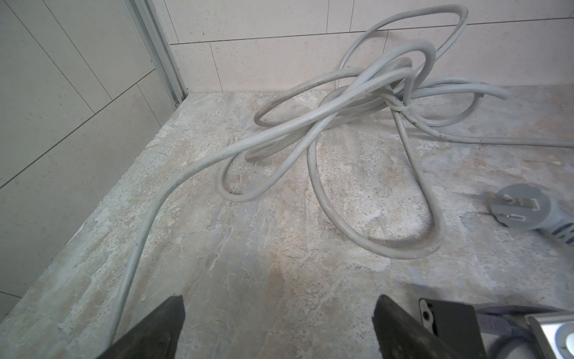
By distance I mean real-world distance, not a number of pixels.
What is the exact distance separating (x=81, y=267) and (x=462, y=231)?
1.124ft

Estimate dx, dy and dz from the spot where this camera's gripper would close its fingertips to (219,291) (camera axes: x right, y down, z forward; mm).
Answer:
(-47, 26, 65)

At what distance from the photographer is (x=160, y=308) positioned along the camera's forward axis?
0.272 ft

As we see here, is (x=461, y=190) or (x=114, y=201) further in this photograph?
(x=114, y=201)

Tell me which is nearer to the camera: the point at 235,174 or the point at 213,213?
the point at 213,213

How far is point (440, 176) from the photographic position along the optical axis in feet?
0.68

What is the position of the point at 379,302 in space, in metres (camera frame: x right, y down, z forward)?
(0.045, 0.047, 0.089)

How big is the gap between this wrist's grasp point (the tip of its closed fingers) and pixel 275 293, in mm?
66

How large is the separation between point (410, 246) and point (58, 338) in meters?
0.28

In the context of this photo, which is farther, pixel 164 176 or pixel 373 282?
pixel 164 176

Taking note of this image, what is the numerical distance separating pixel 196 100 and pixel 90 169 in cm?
19.2

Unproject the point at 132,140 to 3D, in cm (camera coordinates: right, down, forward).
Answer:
(-24.1, -7.4, 32.9)

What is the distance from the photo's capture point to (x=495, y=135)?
23.7 centimetres

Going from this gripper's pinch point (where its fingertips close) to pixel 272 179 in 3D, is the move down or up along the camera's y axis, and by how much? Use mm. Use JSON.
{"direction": "up", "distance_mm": 57}

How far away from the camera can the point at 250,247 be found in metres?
0.18

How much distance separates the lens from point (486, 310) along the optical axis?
5.32 inches

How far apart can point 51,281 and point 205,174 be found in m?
0.16

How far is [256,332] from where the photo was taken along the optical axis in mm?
141

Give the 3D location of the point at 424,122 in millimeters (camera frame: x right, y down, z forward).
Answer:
(166, -70, 226)

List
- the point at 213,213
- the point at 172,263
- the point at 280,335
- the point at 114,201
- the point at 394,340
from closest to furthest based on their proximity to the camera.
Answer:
1. the point at 394,340
2. the point at 280,335
3. the point at 172,263
4. the point at 213,213
5. the point at 114,201

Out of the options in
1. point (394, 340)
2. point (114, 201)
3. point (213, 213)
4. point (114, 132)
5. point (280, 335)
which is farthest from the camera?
point (114, 132)

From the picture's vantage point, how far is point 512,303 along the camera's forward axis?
0.449 feet

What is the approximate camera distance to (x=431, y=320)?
4.94 inches

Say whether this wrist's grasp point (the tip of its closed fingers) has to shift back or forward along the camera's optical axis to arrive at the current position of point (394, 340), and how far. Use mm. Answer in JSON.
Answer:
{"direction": "back", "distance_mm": 18}

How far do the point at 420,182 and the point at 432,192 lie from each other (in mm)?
13

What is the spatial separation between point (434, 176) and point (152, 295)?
28.4 centimetres

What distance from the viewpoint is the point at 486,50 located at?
1.060 ft
